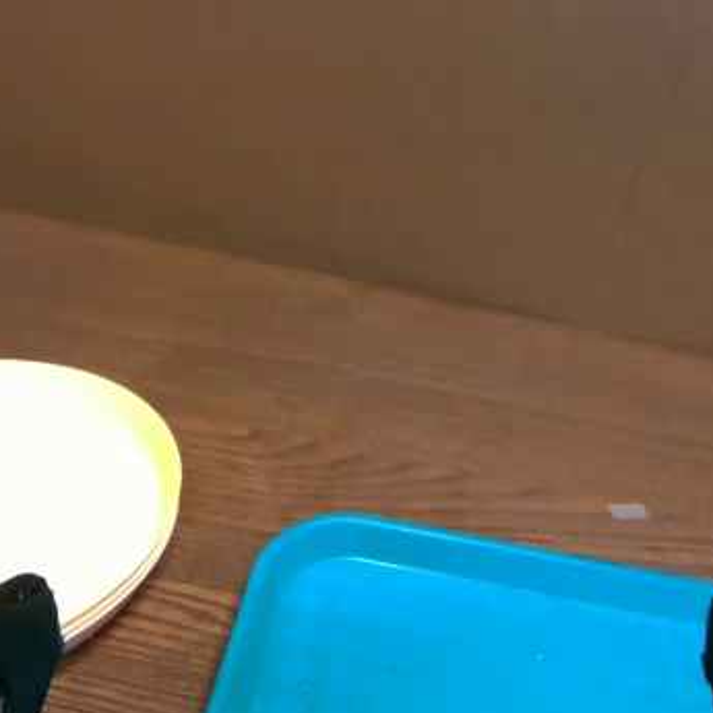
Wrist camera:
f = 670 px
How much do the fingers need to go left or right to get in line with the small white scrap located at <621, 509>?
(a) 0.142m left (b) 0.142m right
b
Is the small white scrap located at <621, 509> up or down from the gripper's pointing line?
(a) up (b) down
b
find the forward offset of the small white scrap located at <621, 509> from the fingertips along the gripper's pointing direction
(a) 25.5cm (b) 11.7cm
a
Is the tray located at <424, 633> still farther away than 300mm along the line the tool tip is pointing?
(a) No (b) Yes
a
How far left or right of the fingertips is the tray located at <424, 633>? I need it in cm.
1.8cm right
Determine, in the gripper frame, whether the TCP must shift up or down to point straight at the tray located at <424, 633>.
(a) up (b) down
b
